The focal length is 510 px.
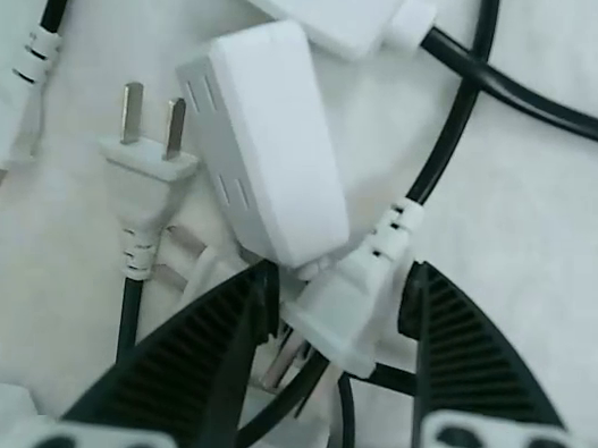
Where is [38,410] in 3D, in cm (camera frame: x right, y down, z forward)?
(-9.3, 6.6, 18.6)

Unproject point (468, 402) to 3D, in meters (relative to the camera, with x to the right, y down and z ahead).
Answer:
(0.027, 0.029, 0.085)

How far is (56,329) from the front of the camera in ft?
0.567

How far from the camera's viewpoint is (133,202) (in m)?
0.148

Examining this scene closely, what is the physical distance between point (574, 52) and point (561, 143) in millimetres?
20

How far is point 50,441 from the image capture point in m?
0.074

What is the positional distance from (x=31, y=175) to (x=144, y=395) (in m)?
0.101

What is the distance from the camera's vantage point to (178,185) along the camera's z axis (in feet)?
0.473

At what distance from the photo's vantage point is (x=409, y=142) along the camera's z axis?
12.6cm

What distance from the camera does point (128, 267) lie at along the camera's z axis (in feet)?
0.514

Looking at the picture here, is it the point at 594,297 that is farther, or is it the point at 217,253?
the point at 217,253

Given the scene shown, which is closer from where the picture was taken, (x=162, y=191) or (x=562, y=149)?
(x=562, y=149)

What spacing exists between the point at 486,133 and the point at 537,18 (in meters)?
0.026

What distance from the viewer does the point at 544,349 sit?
5.15 inches

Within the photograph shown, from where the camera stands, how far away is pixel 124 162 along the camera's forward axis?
14.4 centimetres

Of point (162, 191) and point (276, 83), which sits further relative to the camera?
point (162, 191)
